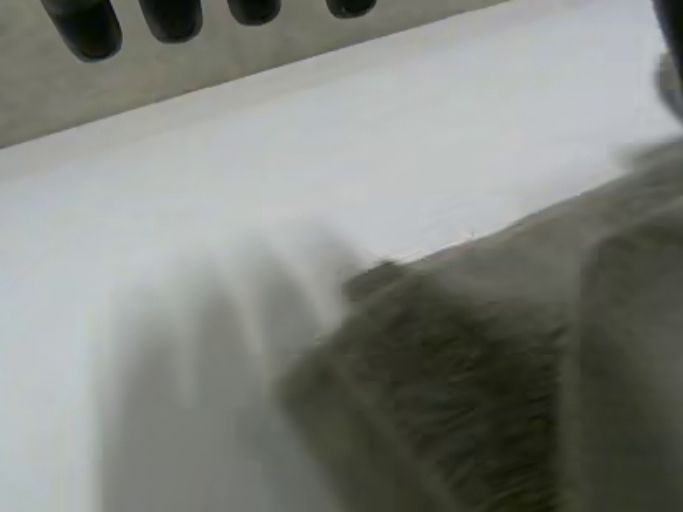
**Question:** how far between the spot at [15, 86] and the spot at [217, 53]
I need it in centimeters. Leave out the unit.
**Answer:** 18.7

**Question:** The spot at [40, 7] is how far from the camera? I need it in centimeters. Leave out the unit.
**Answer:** 58.0

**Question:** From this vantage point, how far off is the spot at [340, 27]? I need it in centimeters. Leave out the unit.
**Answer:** 67.2

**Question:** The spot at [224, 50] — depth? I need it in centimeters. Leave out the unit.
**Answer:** 64.6

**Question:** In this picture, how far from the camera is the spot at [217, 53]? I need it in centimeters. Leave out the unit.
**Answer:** 64.5

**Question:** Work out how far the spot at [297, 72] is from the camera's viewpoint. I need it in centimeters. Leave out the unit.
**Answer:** 63.1

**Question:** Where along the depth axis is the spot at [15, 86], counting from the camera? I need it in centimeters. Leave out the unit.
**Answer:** 59.7

